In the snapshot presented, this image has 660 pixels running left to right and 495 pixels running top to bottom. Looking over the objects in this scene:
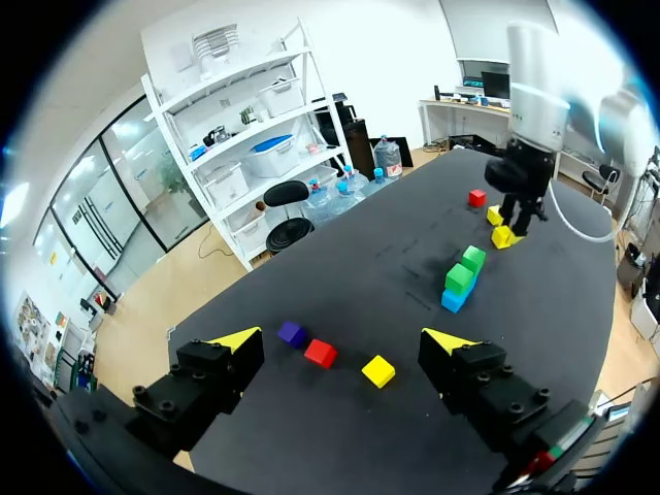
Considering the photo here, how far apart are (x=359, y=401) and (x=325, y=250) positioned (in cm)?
31.5

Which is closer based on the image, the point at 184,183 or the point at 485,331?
the point at 485,331

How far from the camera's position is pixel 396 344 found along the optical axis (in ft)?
0.919

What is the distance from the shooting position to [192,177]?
1.072 m

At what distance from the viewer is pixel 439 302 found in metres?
0.307

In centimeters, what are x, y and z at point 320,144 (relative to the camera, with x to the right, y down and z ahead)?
(-18.0, -96.1, 177.7)

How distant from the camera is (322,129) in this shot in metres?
1.736

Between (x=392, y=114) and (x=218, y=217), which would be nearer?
(x=218, y=217)

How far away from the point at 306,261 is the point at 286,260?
0.054 m

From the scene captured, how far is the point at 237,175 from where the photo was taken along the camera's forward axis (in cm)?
126.7

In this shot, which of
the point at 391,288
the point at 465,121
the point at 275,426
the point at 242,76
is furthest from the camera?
the point at 465,121

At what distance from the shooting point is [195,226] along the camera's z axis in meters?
2.718

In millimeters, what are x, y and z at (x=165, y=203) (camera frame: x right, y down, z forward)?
(-2456, -680, 2267)

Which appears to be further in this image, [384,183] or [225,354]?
[384,183]

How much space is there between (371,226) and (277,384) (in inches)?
14.70

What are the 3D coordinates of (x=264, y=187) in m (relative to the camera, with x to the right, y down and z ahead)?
(-0.518, -0.444, 1.379)

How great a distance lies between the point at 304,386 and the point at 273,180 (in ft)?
4.560

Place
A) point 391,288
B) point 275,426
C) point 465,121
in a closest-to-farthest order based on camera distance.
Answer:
point 275,426 → point 391,288 → point 465,121

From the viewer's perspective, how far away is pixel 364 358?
27.9 cm

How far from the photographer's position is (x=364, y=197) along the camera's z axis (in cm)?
133.8

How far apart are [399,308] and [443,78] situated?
323.6 centimetres

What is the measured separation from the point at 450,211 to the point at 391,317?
0.296m

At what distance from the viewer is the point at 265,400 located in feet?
0.839
